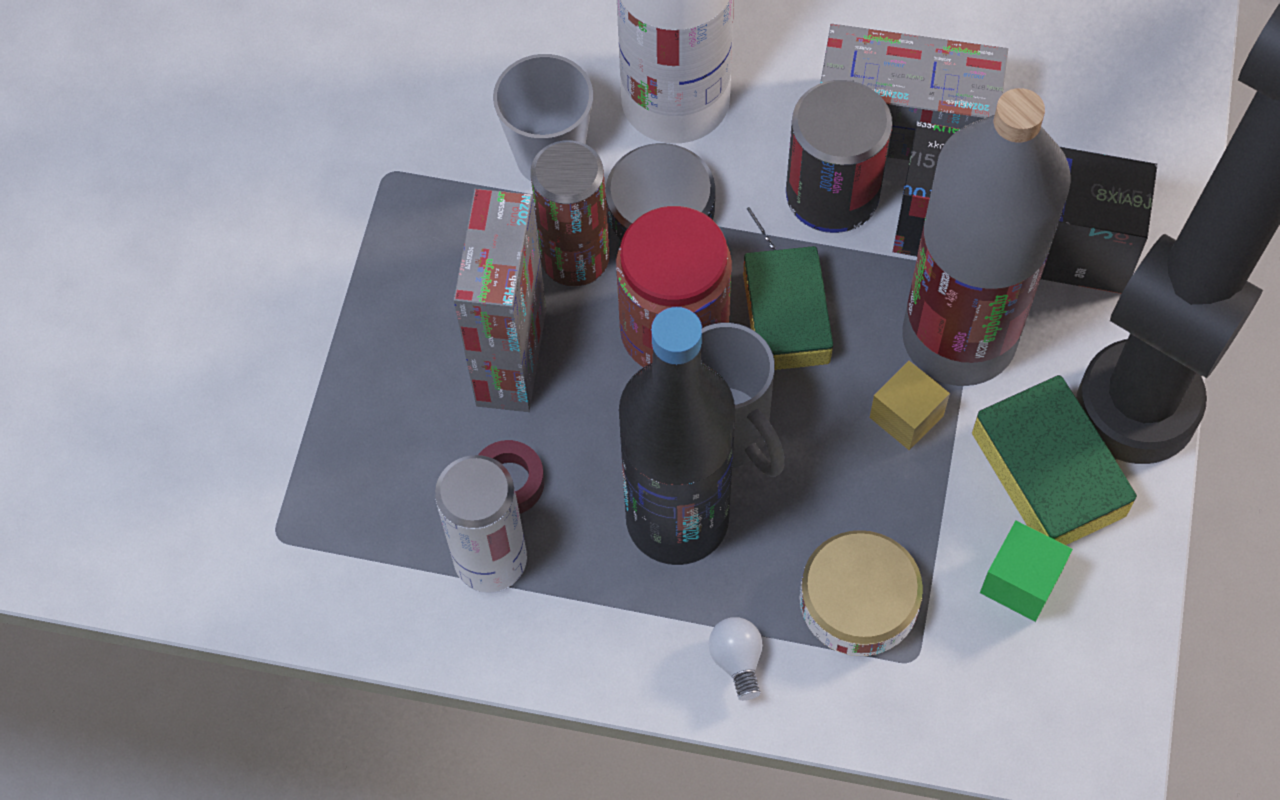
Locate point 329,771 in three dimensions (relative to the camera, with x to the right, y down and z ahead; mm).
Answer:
(-349, 418, 2323)

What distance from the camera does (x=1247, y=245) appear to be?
1.319 m

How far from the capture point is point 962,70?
1584 millimetres

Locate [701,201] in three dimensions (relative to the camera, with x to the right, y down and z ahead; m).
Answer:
(0.047, -0.152, 1.586)

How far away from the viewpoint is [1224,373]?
2.513 meters

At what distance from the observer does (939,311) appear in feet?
4.816

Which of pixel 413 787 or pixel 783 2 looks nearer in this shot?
pixel 783 2

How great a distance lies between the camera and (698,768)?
2317mm

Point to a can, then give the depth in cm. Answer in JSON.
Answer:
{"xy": [481, 523], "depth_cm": 137.2}

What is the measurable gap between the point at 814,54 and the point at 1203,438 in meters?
1.011

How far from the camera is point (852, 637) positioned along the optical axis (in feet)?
4.711

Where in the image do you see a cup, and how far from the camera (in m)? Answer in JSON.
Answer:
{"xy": [542, 105], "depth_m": 1.628}

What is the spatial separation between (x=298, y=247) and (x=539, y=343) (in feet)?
0.693

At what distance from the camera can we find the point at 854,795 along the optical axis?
2.301 meters

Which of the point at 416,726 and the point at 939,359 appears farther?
the point at 416,726

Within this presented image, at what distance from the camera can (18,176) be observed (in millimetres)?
1648

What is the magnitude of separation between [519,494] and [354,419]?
146mm

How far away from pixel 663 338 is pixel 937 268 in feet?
0.896

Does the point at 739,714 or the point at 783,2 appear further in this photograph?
the point at 783,2
